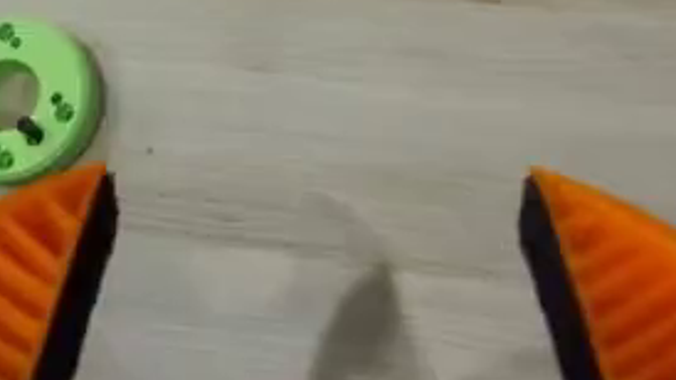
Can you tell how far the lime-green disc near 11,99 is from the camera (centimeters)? 46.8
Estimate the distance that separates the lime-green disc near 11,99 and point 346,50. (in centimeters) 17.9
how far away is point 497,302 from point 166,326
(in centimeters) 15.8
